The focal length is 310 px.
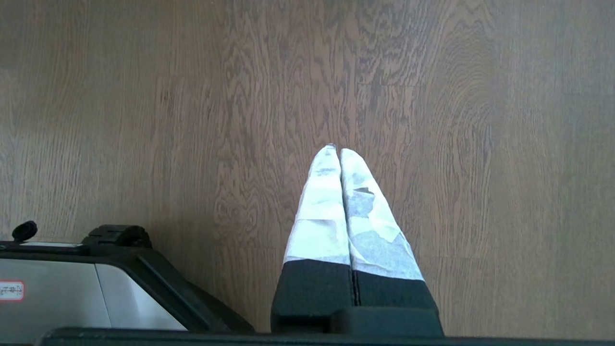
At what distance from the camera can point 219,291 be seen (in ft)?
1.912

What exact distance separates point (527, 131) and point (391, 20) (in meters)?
0.331

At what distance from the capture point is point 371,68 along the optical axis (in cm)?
58.2

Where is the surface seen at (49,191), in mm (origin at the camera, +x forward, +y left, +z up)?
(586, 499, -34)

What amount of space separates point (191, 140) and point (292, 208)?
23.0 cm

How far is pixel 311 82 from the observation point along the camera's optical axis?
58.4cm

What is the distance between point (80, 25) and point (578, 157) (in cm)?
98.1

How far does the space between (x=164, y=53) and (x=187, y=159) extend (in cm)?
20.7

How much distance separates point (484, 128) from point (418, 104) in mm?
132

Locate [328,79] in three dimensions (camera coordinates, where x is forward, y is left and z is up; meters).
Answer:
(0.583, -0.034, 0.178)

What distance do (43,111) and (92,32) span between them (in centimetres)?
17.8

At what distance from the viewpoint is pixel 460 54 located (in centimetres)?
57.9

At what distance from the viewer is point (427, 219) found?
58.1 cm

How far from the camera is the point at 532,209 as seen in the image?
57.9cm

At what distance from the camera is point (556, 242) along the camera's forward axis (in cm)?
58.0

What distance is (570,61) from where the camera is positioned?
57.7 centimetres

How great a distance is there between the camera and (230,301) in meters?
0.582

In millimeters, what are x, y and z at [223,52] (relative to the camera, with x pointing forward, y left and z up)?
(587, 164, 230)
